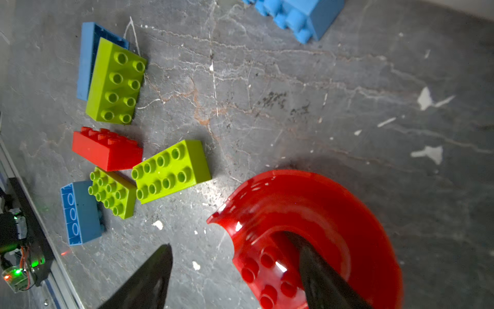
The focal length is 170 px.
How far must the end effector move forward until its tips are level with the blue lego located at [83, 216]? It's 8.2 cm.
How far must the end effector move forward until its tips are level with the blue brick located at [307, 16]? It's 3.4 cm.
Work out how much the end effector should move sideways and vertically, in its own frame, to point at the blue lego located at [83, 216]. To center the blue lego located at [83, 216] on the tool axis, the gripper moves 16.8 cm left and 5.5 cm down.
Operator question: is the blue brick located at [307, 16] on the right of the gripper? yes
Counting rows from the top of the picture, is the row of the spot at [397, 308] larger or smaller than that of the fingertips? The row number is larger for the spot at [397, 308].
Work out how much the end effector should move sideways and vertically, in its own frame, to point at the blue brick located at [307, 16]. The in-plane displacement from the gripper axis to the blue brick located at [307, 16] amounts to 3.4 cm right and 10.4 cm up.
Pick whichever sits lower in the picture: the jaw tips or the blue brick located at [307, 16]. The jaw tips are lower in the picture.
